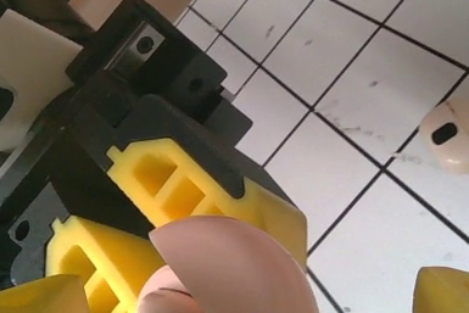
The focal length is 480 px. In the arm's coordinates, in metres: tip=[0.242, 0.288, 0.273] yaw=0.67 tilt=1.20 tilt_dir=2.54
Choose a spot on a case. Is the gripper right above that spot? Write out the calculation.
Case: pixel (238, 308)
Spot straight below the gripper: (247, 295)
Offset right in the picture ≈ 0.003 m
Offset up in the picture ≈ -0.004 m
Picture right, in the arm's axes = (cos(yaw), sin(yaw)) = (cos(0.67), sin(0.67)) = (0.784, 0.621)
Picture up, in the arm's axes = (-sin(yaw), cos(yaw)) = (-0.621, 0.784)
Move = offset right · picture right + offset up · picture up = 0.003 · (0.784, 0.621) + (-0.004) · (-0.621, 0.784) = (0.005, -0.001) m
Target = tip + move = (0.242, 0.288) + (0.005, -0.001) = (0.247, 0.287) m
Length of the move = √(0.005² + (-0.001)²) = 0.005 m
Lined up (within 0.02 m)? 0.005 < 0.02, so yes
